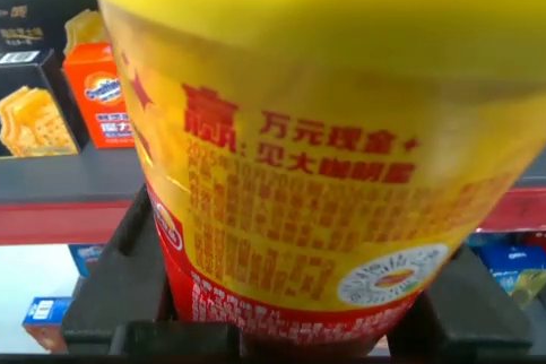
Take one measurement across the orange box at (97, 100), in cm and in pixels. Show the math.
True size ≈ 10.2 cm
Edges: (84, 44), (109, 147)
Apparent size = √((109 - 84)² + (147 - 44)²) = 106 px
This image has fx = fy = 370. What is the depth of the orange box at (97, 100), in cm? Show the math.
Depth = focal length · true size / apparent size = 370 · 10.2 / 106 = 35.6 cm
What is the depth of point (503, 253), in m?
0.578
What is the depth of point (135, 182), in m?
0.349
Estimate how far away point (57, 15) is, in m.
0.466
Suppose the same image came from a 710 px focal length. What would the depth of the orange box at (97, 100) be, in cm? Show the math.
Depth = focal length · true size / apparent size = 710 · 10.2 / 106 = 68.3 cm
